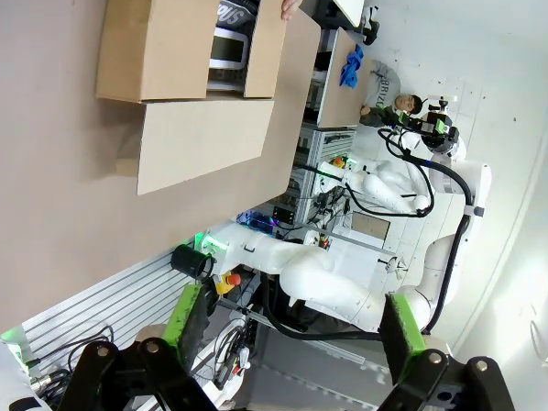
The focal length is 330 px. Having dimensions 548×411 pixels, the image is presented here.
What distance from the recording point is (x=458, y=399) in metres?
0.087

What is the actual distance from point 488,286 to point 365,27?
2.828m

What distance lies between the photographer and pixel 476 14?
233.1 centimetres

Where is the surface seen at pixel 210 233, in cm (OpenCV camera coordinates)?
(-19.5, 8.5, 100.4)

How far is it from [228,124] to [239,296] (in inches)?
39.63

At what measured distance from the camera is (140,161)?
0.380 metres

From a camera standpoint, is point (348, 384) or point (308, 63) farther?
point (348, 384)

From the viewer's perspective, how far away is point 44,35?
28.9 centimetres

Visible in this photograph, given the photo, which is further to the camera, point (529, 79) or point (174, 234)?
point (529, 79)

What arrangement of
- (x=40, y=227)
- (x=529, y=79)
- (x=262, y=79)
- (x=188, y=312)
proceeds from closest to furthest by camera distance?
(x=188, y=312) < (x=40, y=227) < (x=262, y=79) < (x=529, y=79)

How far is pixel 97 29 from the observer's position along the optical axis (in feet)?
1.171

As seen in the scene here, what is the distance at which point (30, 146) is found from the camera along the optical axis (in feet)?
1.064

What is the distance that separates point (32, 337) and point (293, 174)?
5.317 ft

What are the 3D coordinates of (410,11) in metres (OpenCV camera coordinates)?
(1.285, -1.857, 2.608)

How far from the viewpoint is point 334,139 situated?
2.057 m

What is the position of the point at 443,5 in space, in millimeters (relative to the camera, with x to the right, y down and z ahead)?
(1588, -1901, 2439)

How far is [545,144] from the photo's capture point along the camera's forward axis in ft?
7.652

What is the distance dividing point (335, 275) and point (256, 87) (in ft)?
1.761

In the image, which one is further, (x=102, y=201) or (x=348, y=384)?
(x=348, y=384)

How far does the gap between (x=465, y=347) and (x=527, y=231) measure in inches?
55.87

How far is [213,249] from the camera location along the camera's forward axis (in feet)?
3.275

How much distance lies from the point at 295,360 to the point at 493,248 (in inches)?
91.53

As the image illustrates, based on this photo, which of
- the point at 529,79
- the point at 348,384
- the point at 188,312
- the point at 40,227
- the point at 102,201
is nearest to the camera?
the point at 188,312
